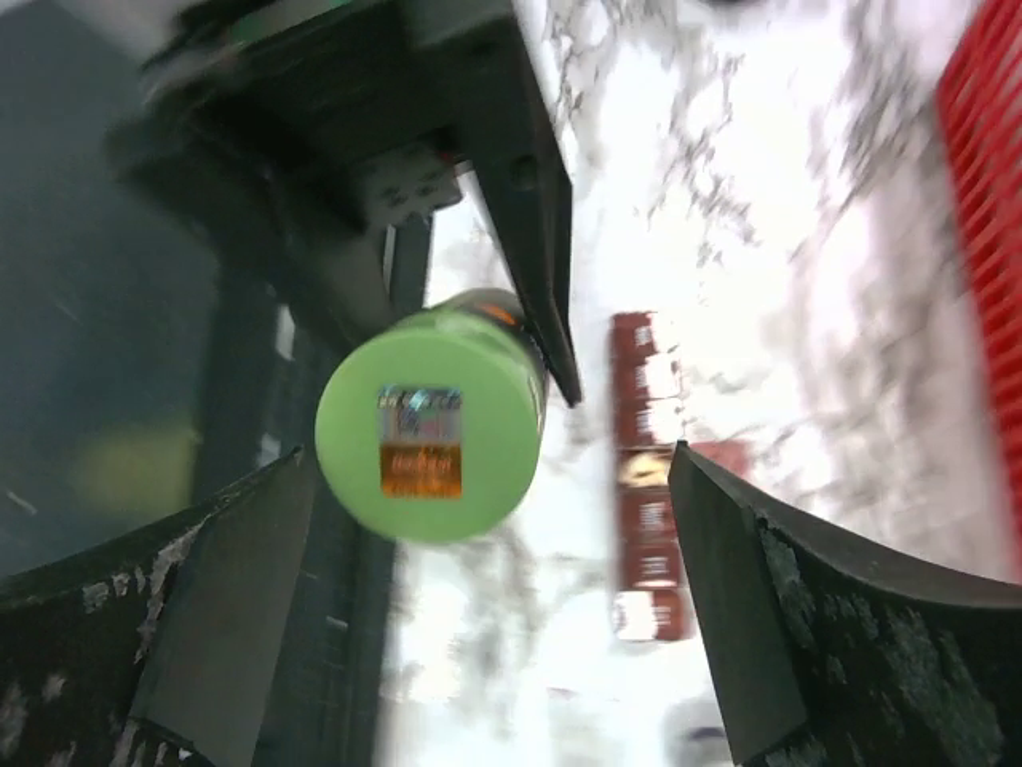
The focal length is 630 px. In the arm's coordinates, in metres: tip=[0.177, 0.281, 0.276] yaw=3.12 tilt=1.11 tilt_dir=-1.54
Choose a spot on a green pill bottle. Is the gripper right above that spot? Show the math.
Green pill bottle: pixel (431, 414)
Spot straight below the gripper: (489, 469)
Offset right in the image ≈ -0.009 m
Offset up in the image ≈ 0.010 m
Image right, in the arm's axes = (cos(yaw), sin(yaw)) = (cos(3.12), sin(3.12)) = (-1.000, 0.022)
Image up, in the arm's axes = (-sin(yaw), cos(yaw)) = (-0.022, -1.000)
Move = offset right * image right + offset up * image up = -0.009 * (-1.000, 0.022) + 0.010 * (-0.022, -1.000) = (0.009, -0.010) m
New position = tip + move = (0.177, 0.281) + (0.009, -0.010) = (0.186, 0.271) m
Length of the move = sqrt(0.009^2 + (-0.010)^2) = 0.013 m
Lined up (within 0.02 m)? 0.013 < 0.02, so yes
